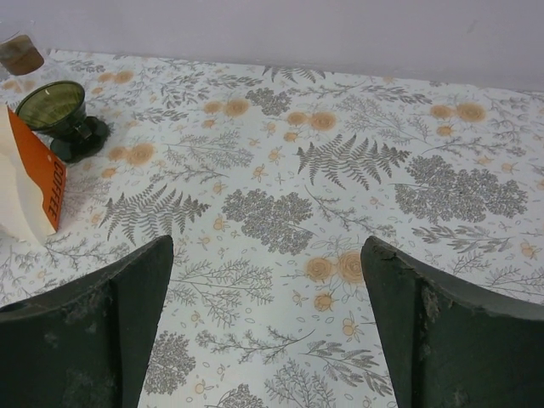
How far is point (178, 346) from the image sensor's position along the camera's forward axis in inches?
14.23

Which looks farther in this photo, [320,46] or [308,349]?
[320,46]

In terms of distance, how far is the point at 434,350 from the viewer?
0.085m

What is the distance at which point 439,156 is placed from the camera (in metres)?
0.451

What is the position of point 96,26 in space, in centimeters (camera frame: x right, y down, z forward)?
(-34.3, -35.2, 64.9)

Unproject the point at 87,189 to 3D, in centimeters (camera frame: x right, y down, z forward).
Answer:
(-27.6, -2.3, 49.9)

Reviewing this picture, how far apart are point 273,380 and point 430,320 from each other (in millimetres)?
288

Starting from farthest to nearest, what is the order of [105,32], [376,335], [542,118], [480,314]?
[105,32], [542,118], [376,335], [480,314]

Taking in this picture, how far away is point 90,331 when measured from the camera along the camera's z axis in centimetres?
8.2

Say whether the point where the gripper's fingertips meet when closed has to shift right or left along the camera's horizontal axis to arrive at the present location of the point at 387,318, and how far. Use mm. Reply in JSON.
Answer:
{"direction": "right", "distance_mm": 44}

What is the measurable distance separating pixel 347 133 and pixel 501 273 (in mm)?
263

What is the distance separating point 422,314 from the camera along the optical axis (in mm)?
92

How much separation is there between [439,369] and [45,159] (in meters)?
0.535

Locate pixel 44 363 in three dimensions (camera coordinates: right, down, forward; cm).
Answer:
(-4.5, 3.1, 6.5)

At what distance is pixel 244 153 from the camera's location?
498 mm

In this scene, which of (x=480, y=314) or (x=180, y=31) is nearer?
(x=480, y=314)

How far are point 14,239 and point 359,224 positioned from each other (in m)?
0.476

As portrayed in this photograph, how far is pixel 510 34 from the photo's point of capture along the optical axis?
0.458 meters

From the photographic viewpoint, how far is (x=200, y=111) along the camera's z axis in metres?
0.560

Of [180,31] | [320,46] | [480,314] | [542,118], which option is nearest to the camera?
[480,314]

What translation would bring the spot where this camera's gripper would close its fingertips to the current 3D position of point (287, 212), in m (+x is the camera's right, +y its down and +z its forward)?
(0.024, -0.008, 0.285)

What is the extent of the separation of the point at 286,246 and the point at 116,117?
1.292ft

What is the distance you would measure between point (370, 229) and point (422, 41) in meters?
0.311

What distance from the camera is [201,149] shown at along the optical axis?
51.4 centimetres

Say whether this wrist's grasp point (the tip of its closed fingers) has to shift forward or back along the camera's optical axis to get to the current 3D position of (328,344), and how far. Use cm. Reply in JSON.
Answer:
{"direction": "forward", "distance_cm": 19.4}

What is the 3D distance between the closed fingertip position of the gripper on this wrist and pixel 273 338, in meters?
0.240

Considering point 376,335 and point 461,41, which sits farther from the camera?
point 461,41
